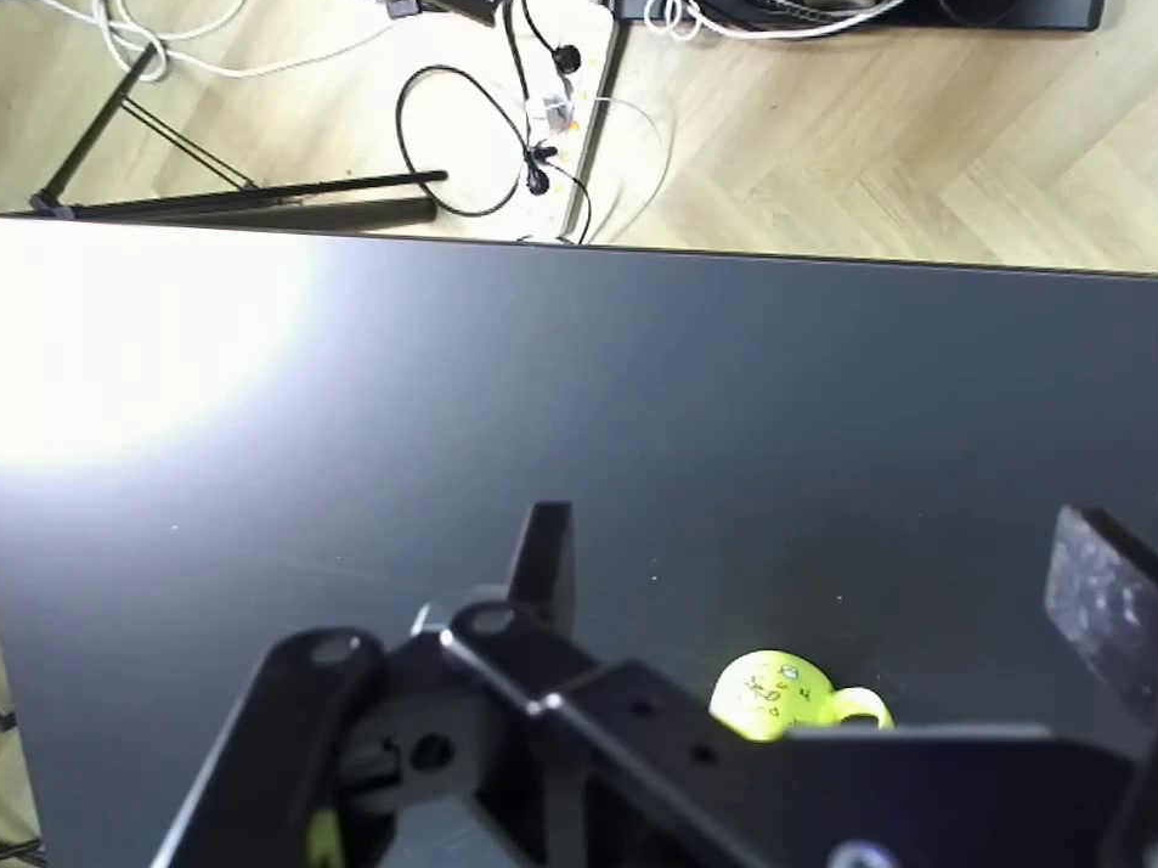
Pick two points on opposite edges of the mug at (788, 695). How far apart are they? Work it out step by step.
Actual size ~ 10.2 cm
Edge pixels: (712, 695), (877, 695)
Size in the image = 877 - 712 = 165 px
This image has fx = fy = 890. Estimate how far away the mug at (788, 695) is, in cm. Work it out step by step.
Depth = focal length * actual size / size in the image = 890 * 10.2 / 165 = 55.0 cm
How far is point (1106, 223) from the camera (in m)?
1.197
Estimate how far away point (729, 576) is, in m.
0.583
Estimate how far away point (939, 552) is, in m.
0.547
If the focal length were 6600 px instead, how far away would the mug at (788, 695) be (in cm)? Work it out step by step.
Depth = focal length * actual size / size in the image = 6600 * 10.2 / 165 = 408.0 cm
